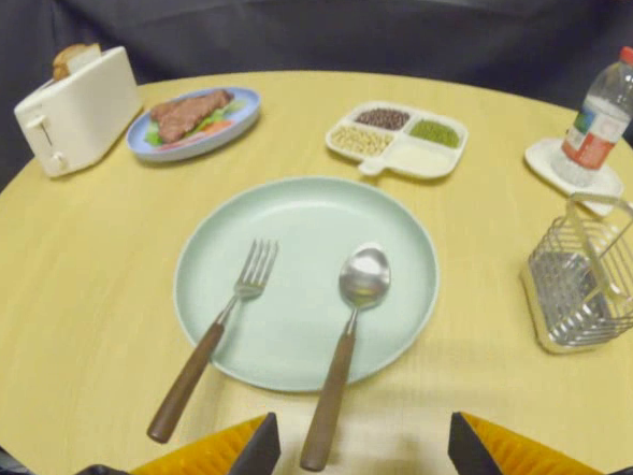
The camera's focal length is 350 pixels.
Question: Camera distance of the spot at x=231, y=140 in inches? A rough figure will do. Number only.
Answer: 18

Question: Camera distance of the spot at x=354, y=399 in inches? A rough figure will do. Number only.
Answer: 8

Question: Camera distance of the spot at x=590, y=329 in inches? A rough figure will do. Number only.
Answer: 7

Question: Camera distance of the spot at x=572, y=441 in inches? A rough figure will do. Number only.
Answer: 6

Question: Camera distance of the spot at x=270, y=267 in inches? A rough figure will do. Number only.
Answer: 11

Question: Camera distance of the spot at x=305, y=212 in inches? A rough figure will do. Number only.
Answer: 13

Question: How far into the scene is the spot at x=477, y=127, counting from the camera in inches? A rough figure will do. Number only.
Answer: 18

